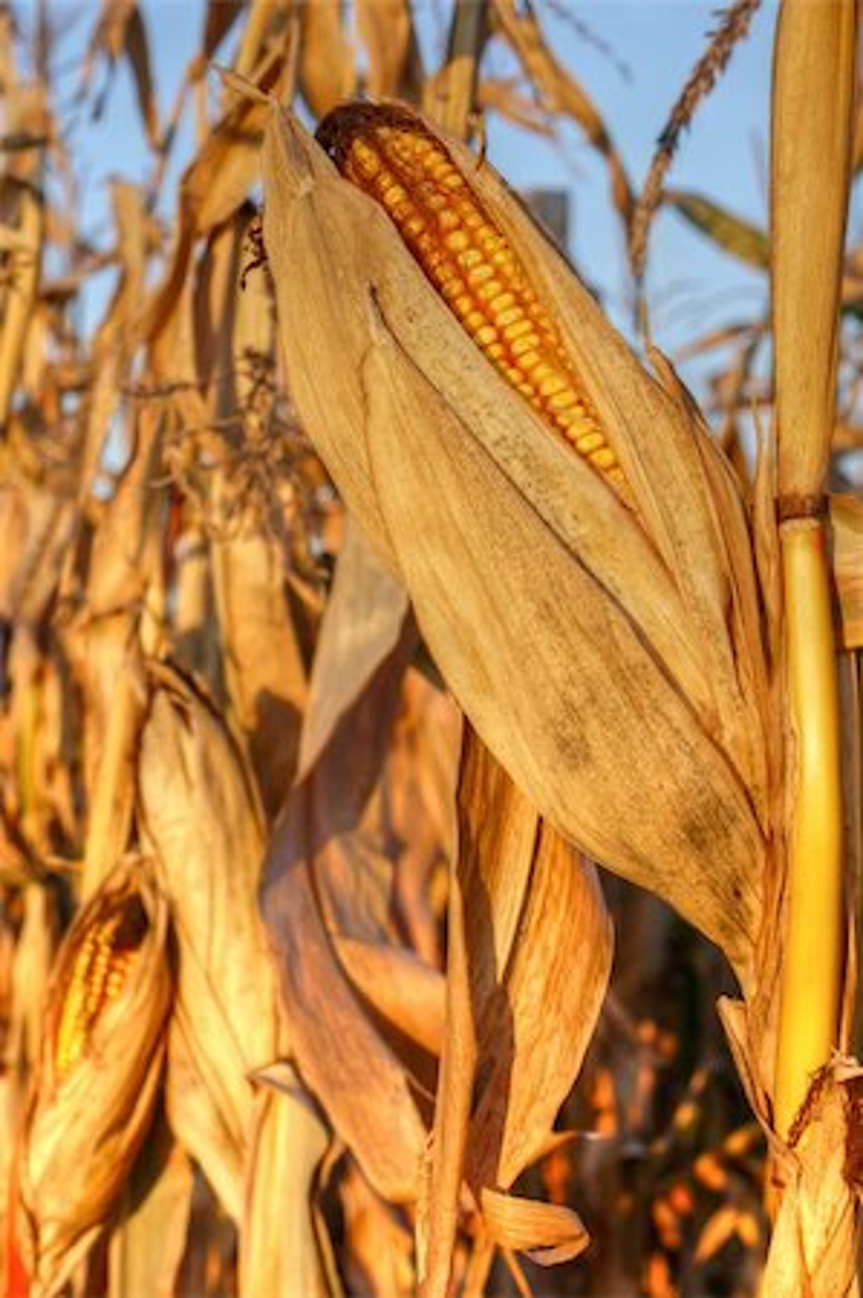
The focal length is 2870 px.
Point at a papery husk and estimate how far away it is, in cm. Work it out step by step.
Position in the image: (544, 546)
Endpoints: (275, 113), (751, 970)
Apparent size = sqrt((751 - 275)^2 + (970 - 113)^2) = 980 px
Real size: about 24.0 cm
Distance from the camera = focal length * real size / apparent size = 2870 * 24.0 / 980 = 70.3 cm
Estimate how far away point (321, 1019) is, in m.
0.942
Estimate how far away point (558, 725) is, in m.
0.695
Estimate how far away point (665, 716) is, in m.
0.690
